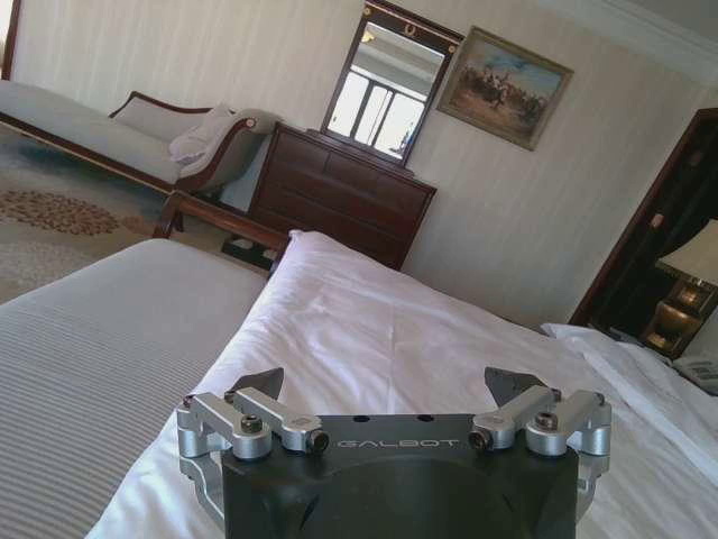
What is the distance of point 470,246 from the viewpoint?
3.575m

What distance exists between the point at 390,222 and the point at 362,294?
6.137 ft

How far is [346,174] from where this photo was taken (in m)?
2.983

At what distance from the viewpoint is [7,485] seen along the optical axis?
57.9 cm

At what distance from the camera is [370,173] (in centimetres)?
297.7

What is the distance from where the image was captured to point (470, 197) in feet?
11.364

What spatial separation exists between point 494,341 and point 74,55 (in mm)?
3689

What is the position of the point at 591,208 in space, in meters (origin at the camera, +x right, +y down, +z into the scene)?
(1.803, -0.525, 3.447)

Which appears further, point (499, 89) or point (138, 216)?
point (499, 89)

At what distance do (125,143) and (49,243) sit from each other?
97.4 centimetres

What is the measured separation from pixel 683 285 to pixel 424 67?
216.7 cm

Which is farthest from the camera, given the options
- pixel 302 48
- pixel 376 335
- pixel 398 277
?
pixel 302 48

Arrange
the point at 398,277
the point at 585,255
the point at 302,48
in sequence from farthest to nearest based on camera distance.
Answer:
the point at 585,255
the point at 302,48
the point at 398,277

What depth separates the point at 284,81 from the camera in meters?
3.273

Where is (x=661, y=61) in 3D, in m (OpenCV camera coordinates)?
(2.136, -1.526, 3.127)

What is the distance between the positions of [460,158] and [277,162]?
4.565ft

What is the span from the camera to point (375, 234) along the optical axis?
10.166 feet

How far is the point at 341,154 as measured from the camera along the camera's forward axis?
294.3 cm

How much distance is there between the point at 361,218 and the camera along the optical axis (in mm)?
3069

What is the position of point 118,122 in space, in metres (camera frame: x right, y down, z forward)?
(-1.803, -1.129, 3.249)

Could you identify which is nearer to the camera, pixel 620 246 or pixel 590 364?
pixel 590 364

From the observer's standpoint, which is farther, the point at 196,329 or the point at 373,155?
the point at 373,155

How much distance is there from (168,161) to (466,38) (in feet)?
7.263
